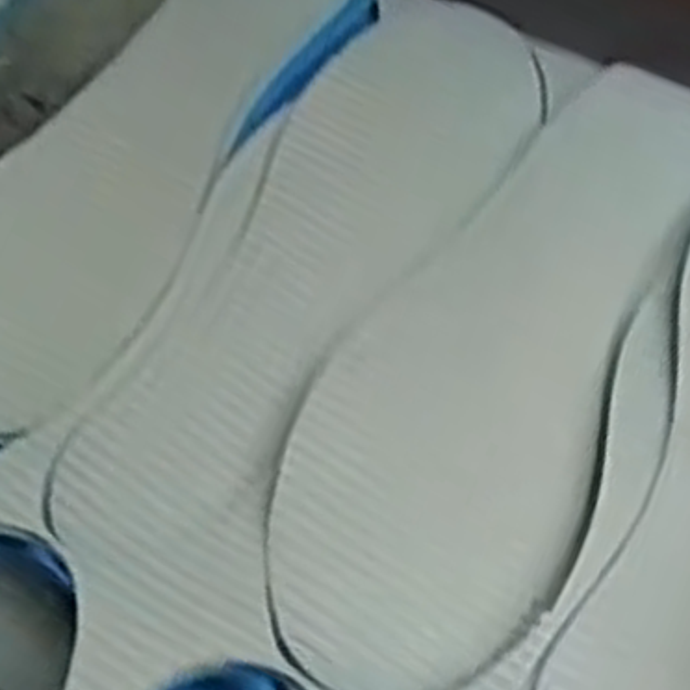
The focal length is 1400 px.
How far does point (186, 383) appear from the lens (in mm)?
465

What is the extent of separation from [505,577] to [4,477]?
0.162 meters

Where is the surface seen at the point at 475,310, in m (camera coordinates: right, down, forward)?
(0.044, -0.012, 0.467)

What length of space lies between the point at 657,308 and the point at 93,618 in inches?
7.87

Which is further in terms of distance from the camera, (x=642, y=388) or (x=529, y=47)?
(x=529, y=47)

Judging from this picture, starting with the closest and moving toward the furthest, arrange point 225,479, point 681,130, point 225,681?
1. point 225,681
2. point 225,479
3. point 681,130

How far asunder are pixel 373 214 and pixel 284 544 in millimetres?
135

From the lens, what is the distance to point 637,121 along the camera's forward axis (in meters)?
0.502

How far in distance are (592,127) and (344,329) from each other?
12.1 cm

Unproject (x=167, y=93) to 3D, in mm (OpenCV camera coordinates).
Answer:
(-67, -95, 528)

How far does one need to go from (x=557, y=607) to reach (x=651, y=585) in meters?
0.029

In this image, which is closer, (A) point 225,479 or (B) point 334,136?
(A) point 225,479

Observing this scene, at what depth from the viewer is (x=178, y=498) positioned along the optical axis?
0.436 m

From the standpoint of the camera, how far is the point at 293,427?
1.454ft

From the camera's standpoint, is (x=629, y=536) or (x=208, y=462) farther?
(x=208, y=462)

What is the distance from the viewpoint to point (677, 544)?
40.1cm

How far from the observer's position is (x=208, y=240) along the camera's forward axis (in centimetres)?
49.4

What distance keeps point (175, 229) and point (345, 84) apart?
0.093 metres

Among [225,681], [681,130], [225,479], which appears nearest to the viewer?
[225,681]

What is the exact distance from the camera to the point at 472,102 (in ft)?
1.710

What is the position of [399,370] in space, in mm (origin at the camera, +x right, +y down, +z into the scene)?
(18, 8, 457)

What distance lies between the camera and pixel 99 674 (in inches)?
15.27

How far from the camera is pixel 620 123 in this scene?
50.3 centimetres
